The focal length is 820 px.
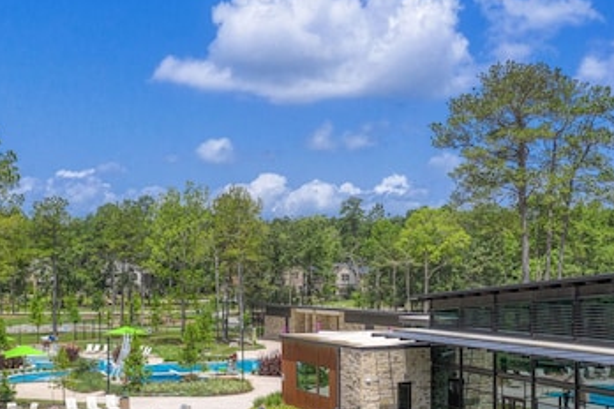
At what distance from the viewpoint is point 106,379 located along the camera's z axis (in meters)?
46.7

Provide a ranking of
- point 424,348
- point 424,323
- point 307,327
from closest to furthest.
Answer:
point 424,348
point 424,323
point 307,327

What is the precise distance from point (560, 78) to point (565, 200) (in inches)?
278

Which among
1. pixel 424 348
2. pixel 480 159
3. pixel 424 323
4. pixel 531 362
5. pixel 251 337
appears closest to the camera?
pixel 531 362

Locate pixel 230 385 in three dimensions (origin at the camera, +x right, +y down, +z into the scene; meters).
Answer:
(-4.30, 10.13, 45.15)

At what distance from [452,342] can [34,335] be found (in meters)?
54.4

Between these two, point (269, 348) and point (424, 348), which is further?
point (269, 348)

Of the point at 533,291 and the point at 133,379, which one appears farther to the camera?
the point at 133,379

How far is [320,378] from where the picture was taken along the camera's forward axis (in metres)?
34.2

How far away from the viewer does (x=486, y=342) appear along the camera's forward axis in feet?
97.7

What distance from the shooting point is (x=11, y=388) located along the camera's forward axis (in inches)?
1587

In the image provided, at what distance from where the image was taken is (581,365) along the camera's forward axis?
85.0 ft

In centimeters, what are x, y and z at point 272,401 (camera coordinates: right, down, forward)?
(-163, 935, 3826)

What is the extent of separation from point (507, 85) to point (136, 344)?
26539 mm

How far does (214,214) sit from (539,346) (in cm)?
4676

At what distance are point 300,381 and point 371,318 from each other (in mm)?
16927

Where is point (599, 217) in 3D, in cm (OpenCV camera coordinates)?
(2539, 120, 7144)

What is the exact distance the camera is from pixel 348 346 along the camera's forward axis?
32430mm

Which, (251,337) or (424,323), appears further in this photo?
(251,337)

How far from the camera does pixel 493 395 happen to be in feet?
99.0

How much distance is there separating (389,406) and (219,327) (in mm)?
47467

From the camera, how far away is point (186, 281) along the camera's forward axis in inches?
2901

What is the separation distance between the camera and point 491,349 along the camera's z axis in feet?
92.8
